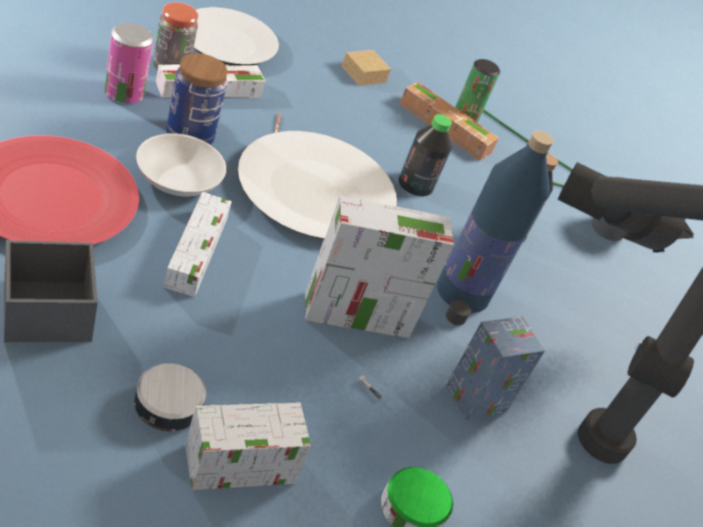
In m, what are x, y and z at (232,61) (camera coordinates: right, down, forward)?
(-0.218, -0.370, 1.755)

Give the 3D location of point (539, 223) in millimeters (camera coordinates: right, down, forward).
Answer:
(333, -71, 1699)

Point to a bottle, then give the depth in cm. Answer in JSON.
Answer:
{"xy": [426, 157], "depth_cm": 160.2}

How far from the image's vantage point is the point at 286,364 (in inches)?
51.35

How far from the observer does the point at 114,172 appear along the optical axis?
57.65 inches

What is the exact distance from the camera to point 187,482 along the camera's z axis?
1.132m

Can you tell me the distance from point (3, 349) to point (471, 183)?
880mm

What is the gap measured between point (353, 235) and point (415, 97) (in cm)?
63.6

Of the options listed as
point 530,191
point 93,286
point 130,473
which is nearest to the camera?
point 130,473

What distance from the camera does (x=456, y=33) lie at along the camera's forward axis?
212.2 cm

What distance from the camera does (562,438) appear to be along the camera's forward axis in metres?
1.348

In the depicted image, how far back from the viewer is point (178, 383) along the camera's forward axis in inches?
46.74

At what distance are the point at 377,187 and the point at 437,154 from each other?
0.378 feet

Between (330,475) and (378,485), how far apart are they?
2.44 inches

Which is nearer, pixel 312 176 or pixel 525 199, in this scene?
pixel 525 199

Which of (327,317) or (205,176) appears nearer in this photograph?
(327,317)

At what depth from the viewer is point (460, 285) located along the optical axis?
145.1 cm

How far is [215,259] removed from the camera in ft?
4.625
